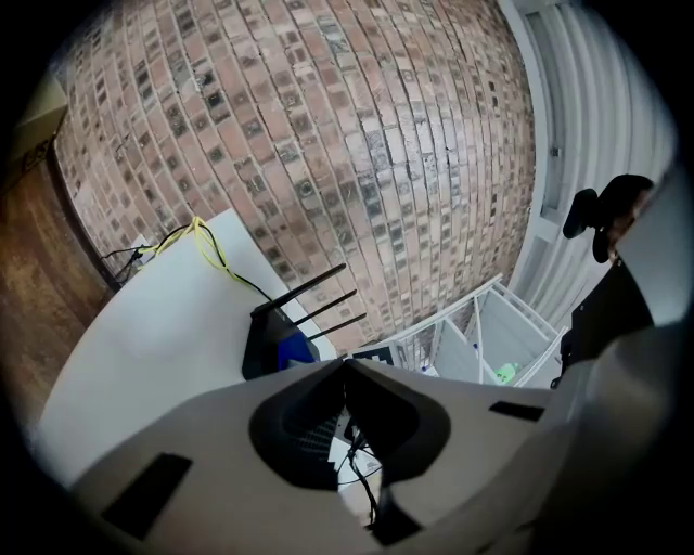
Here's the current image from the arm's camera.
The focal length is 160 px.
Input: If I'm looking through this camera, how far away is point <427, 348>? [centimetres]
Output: 141.1 centimetres.
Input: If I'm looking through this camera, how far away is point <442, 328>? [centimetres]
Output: 111.4 centimetres.
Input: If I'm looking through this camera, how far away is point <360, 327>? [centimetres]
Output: 91.0 centimetres.
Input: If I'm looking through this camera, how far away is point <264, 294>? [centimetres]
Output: 42.2 centimetres.
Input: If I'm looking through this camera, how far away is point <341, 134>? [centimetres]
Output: 39.7 centimetres.
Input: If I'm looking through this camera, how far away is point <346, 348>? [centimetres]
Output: 99.6 centimetres.
